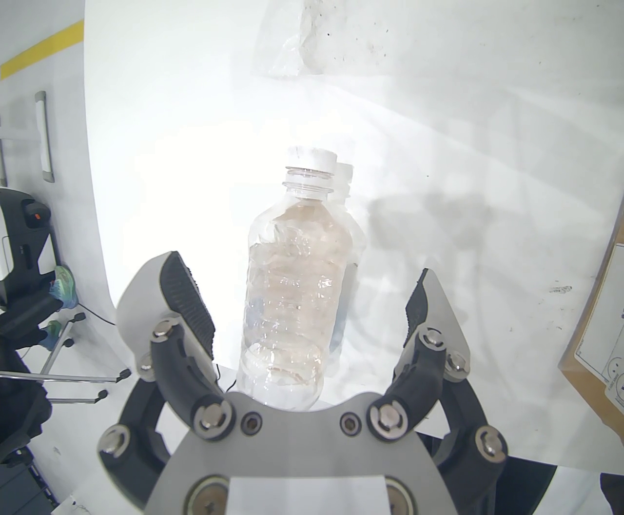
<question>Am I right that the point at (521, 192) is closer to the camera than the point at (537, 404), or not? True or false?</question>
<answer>true</answer>
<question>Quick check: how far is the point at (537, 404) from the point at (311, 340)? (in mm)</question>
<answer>That's roughly 182mm.</answer>
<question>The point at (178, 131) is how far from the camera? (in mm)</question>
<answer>I'd say 197mm.</answer>
